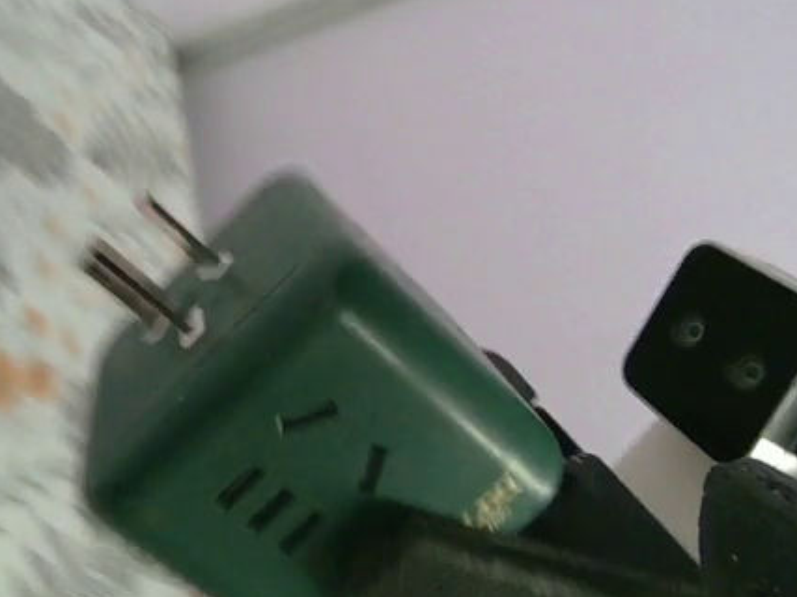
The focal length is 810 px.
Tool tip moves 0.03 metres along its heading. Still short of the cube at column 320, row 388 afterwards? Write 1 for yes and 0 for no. 0
